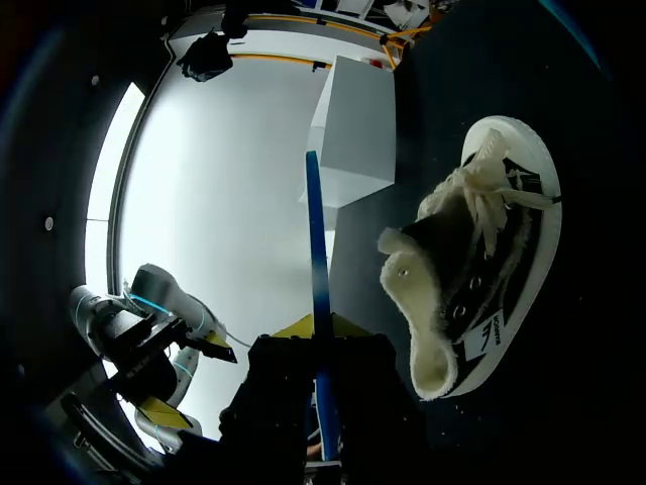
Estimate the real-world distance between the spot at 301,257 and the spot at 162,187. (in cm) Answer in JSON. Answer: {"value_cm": 132.0}
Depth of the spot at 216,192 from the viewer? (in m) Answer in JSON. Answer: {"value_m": 1.442}
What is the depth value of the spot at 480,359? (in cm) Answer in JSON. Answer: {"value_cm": 10.9}
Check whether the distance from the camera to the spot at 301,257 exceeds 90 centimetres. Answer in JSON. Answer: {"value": true}
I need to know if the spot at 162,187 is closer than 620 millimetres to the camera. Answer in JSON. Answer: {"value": false}
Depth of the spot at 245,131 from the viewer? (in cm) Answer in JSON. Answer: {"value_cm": 146.1}
